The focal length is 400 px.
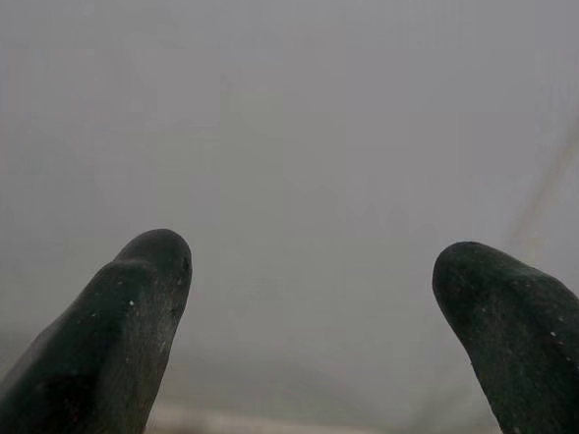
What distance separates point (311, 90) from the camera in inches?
9.40

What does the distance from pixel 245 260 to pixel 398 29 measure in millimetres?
221

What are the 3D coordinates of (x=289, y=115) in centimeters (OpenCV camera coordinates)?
(0.0, -6.4, 25.2)

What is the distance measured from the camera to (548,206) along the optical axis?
0.28 meters

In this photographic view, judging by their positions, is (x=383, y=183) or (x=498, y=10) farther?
(x=383, y=183)

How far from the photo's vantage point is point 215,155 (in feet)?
0.92

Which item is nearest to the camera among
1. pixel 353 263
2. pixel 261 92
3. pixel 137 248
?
pixel 137 248

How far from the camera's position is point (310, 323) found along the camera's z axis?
412 millimetres

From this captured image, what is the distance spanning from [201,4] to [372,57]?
0.316ft

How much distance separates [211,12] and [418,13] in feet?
0.35

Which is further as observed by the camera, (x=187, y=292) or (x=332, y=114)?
(x=332, y=114)

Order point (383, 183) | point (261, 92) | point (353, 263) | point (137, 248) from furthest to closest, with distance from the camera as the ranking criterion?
point (353, 263)
point (383, 183)
point (261, 92)
point (137, 248)

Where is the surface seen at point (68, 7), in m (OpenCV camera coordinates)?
(-0.123, -0.116, 0.221)

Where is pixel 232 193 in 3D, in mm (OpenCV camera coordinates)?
(-43, -17, 302)

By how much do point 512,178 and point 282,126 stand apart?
0.16 metres

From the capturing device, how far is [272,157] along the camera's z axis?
0.28 m

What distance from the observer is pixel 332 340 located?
1.412 ft

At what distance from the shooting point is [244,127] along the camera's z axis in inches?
10.27

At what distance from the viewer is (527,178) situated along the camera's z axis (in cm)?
26.4

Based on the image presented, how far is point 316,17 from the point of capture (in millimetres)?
210

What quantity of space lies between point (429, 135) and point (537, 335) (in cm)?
20.3

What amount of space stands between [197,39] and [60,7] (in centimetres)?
7.7

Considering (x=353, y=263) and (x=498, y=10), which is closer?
(x=498, y=10)
